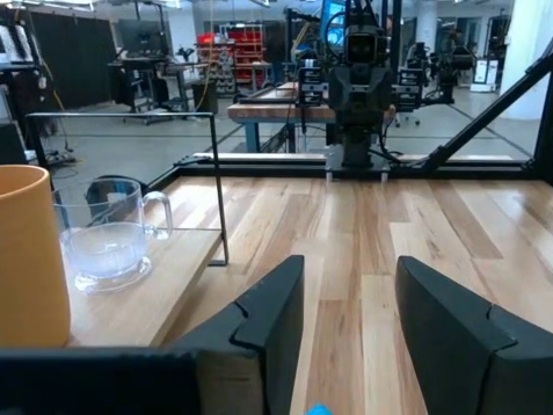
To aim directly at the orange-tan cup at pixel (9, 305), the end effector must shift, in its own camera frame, down.
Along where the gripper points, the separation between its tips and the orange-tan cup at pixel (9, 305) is 9.0 centimeters.
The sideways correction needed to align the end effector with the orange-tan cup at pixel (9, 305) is 19.6 centimeters to the left.
